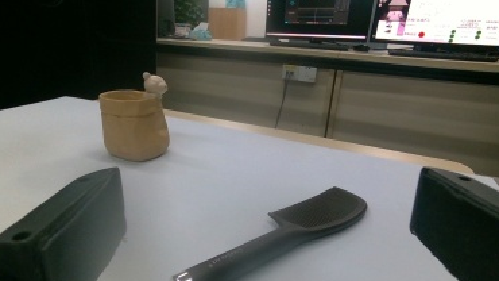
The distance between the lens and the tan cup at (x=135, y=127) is 14 in.
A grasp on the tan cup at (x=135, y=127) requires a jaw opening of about 3 in.
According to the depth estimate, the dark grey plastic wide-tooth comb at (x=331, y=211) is 11 in from the camera.
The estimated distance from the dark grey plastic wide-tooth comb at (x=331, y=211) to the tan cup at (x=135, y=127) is 10 in.
